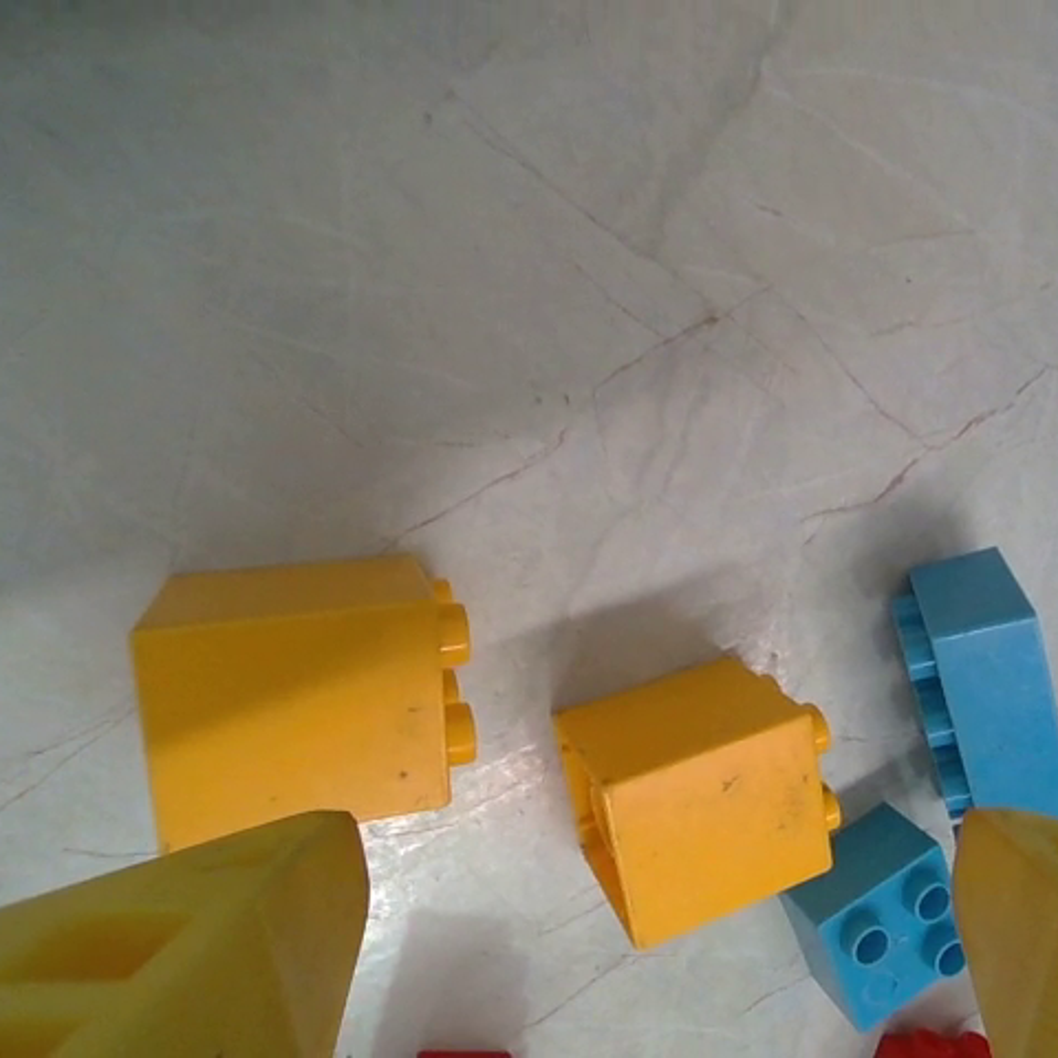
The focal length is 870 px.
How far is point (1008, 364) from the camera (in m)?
0.187
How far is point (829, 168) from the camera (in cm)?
16.4
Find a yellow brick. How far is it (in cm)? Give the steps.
Pixel: (704, 805)
Endpoints: (668, 677), (743, 905)
Size in pixels = √((743 − 668)² + (905 − 677)²) = 240 px
True size ≈ 4.2 cm
Depth = focal length × true size / size in pixels = 870 × 4.2 / 240 = 15.2 cm
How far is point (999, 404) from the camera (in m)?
0.188
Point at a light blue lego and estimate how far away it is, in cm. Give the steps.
Pixel: (968, 629)
Endpoints: (919, 715), (1049, 680)
Size in pixels = √((1049 − 919)² + (715 − 680)²) = 135 px
True size ≈ 2.6 cm
Depth = focal length × true size / size in pixels = 870 × 2.6 / 135 = 16.8 cm
